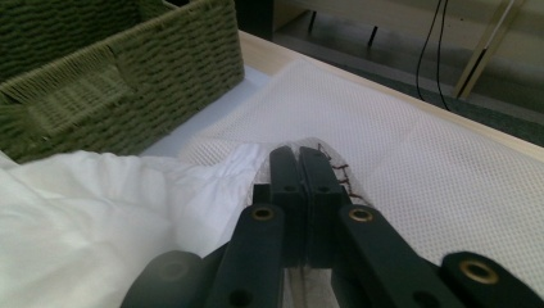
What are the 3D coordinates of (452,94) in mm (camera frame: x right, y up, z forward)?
(896, 294, 1373)

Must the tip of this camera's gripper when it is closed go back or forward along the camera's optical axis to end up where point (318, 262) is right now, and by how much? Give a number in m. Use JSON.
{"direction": "back", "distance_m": 0.031}

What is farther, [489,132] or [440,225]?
[489,132]

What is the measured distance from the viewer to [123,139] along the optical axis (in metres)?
0.293

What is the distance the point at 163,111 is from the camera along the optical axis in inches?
12.36

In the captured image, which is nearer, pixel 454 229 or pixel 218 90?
pixel 454 229

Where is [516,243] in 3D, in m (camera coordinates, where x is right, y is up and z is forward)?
(0.190, -0.070, 0.216)

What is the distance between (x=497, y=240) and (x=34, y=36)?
0.589 metres

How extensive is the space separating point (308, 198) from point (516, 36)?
4.801 ft

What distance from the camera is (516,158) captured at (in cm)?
26.5

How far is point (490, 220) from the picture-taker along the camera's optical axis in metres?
0.230

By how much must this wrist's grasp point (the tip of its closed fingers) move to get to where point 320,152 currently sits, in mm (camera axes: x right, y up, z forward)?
(11, 7, 1)

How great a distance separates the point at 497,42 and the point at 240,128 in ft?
4.364

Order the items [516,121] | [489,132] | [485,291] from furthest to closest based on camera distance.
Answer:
[516,121]
[489,132]
[485,291]

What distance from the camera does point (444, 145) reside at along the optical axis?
0.283 m

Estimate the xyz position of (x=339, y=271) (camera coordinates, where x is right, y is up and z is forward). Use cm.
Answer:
(1.8, -3.2, 7.5)

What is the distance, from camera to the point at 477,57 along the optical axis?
1.212 metres

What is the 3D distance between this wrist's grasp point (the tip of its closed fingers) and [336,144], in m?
0.195

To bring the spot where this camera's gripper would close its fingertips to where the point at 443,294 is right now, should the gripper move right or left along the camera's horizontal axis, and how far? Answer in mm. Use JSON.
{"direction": "right", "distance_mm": 20}

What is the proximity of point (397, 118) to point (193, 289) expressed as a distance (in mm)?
308

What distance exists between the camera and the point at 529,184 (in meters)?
0.246

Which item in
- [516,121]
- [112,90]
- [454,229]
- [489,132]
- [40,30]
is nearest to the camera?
[454,229]

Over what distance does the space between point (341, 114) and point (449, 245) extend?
6.61 inches

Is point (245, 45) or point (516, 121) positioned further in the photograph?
point (516, 121)

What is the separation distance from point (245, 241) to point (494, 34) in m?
1.480

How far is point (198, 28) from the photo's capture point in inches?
11.82

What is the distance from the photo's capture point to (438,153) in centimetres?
27.9
